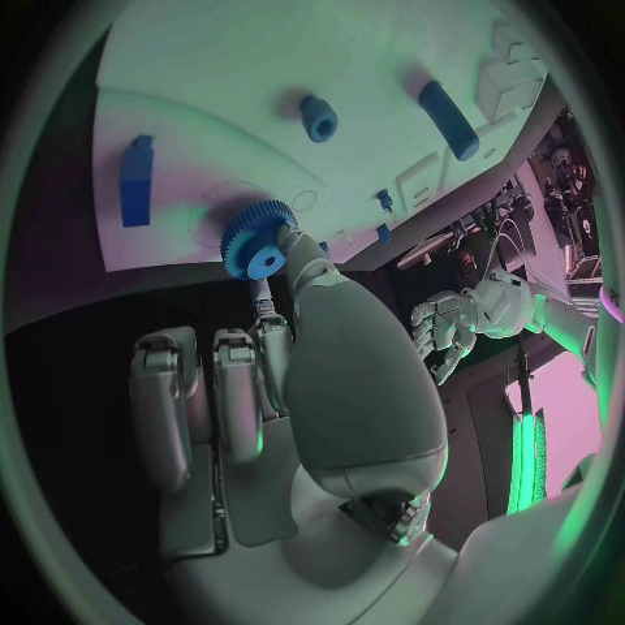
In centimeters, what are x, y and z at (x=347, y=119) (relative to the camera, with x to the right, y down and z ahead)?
(2.2, -8.6, 7.3)

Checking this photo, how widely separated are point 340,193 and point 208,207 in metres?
0.113

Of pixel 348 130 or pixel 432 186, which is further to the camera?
pixel 432 186

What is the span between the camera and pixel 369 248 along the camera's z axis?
1.251 ft

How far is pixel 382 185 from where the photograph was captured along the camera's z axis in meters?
0.159

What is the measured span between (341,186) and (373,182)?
1.75 inches

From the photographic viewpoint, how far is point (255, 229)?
0.368ft

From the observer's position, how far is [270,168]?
0.095m

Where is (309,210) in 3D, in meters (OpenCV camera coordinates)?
(0.001, -0.078, 0.155)

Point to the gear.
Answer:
[255,248]

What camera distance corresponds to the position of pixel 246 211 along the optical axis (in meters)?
0.105

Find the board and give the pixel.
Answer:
(235, 78)

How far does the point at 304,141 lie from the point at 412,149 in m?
0.112

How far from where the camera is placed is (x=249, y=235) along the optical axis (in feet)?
0.369

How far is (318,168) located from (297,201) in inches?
1.56

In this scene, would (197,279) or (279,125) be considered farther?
(197,279)

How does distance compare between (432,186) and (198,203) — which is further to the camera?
(432,186)

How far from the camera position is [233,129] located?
0.062m

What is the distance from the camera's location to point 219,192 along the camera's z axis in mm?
92
